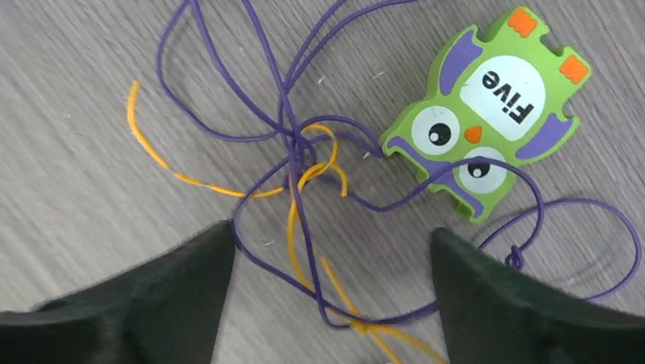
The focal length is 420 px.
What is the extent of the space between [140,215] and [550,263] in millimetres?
175

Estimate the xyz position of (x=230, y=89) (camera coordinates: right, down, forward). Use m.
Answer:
(-0.036, -0.037, 0.165)

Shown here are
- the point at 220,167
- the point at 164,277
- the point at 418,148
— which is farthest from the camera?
the point at 220,167

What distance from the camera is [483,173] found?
0.489 ft

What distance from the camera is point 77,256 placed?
181mm

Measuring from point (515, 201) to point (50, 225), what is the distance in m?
0.196

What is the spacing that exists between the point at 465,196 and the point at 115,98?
141 millimetres

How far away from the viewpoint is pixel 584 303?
77 millimetres

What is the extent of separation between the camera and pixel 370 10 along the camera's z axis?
0.157m

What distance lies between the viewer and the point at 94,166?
17.3 centimetres

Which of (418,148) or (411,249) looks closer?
(418,148)

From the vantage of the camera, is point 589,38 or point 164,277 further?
point 589,38

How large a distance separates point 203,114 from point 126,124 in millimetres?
32

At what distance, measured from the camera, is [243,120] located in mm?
167

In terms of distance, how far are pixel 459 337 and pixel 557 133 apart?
0.084 metres

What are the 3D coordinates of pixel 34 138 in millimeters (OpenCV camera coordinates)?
(-117, -18, 172)

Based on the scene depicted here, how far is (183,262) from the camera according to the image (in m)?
0.103

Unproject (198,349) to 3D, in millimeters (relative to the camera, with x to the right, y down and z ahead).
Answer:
(-33, 45, 111)

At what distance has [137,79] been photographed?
0.166m

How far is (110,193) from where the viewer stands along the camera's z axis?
0.175 metres

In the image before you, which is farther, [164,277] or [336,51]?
[336,51]

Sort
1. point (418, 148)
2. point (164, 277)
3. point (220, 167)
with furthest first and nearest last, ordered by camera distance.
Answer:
point (220, 167) → point (418, 148) → point (164, 277)

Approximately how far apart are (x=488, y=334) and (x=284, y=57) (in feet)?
0.398
